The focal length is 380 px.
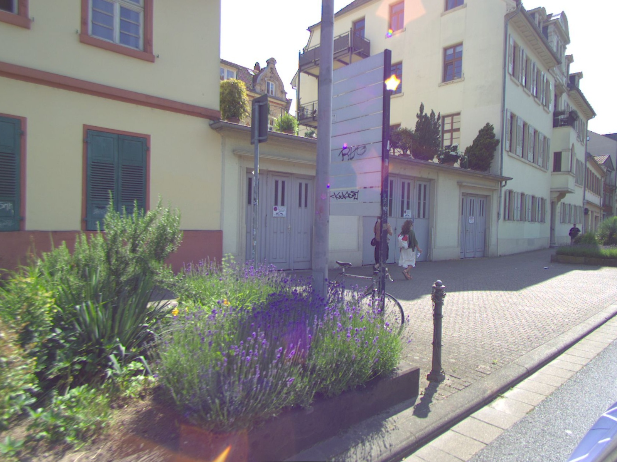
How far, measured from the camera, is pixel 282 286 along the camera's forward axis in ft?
28.3

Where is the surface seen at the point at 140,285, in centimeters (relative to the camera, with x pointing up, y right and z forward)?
(-111, -356, 810)

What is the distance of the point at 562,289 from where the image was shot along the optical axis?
29.6 feet

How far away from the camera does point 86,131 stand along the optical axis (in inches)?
302

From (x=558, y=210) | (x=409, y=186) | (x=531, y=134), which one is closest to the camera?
(x=409, y=186)

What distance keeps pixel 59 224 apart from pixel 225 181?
3617mm

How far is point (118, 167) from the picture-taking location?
811 centimetres

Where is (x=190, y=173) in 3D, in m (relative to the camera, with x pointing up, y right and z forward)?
(1.32, -2.83, 9.13)

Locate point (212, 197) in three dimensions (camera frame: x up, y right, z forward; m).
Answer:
(0.81, -2.39, 9.54)

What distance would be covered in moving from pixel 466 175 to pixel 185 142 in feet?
39.4

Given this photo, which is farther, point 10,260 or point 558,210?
point 558,210

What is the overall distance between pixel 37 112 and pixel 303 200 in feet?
21.9

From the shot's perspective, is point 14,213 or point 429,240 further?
point 429,240

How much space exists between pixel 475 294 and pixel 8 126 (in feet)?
31.4

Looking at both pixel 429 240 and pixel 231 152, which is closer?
pixel 231 152

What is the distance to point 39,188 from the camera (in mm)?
7224

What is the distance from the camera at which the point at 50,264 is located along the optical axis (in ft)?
11.7

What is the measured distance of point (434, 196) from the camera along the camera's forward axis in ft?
49.4

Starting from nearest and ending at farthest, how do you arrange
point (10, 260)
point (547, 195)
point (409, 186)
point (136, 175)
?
1. point (10, 260)
2. point (136, 175)
3. point (409, 186)
4. point (547, 195)

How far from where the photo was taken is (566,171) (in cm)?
2500

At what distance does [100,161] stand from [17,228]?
1904 millimetres

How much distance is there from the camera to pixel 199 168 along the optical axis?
928 cm

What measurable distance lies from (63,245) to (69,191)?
4166 mm
